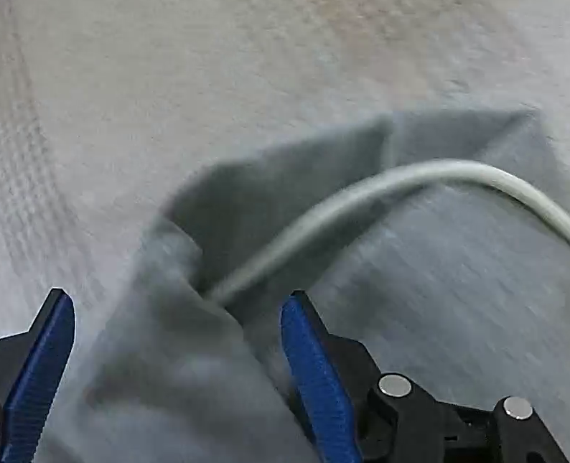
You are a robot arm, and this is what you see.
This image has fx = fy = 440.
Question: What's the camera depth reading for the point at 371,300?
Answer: 17.6 centimeters

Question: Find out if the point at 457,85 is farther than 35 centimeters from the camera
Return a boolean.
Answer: false

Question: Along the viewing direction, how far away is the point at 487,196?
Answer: 16.9 centimeters

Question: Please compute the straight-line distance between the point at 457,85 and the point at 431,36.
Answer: 2.5 centimeters

